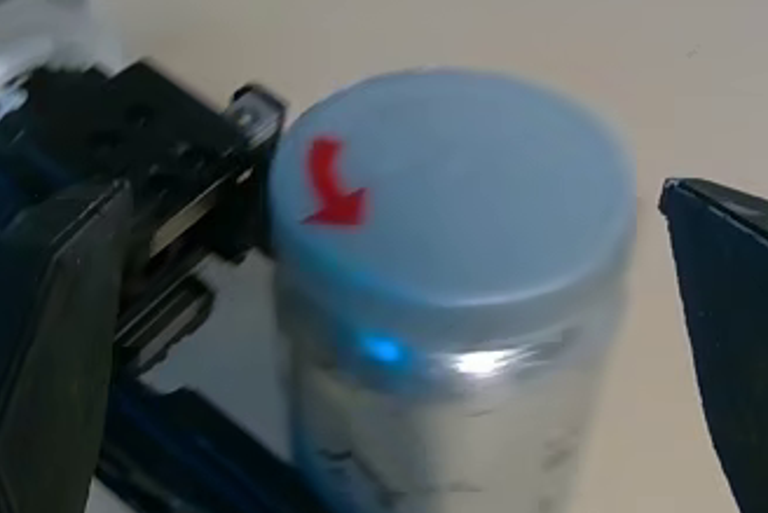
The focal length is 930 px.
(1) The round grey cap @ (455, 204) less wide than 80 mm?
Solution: Yes.
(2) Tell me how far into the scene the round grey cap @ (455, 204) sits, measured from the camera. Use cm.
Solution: 12.4
